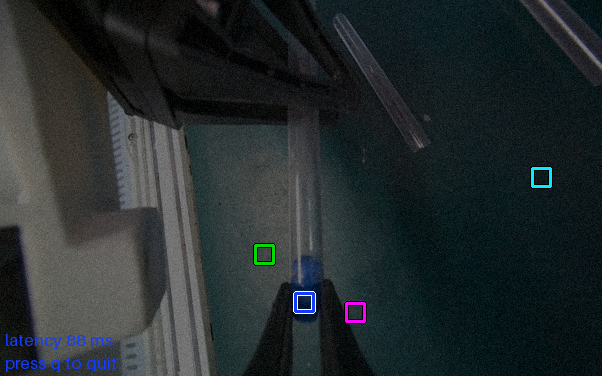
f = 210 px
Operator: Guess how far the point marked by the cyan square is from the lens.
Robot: 0.156 m
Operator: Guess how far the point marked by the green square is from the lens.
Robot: 0.216 m
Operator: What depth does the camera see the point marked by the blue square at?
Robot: 0.085 m
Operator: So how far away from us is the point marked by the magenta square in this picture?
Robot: 0.184 m
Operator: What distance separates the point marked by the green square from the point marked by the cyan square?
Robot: 0.236 m
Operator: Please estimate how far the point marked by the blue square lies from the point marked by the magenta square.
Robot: 0.126 m
